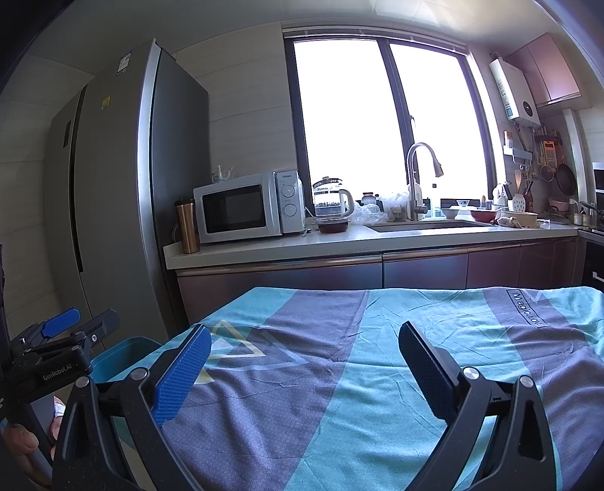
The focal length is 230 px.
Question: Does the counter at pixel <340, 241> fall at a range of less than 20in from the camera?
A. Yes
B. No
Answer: B

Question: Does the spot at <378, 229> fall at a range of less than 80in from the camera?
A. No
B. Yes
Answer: B

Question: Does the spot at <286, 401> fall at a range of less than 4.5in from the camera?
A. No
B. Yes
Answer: A

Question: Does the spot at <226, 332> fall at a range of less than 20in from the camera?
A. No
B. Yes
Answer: B

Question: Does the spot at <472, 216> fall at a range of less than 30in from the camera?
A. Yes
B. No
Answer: B

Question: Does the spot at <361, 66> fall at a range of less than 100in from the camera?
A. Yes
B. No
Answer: A

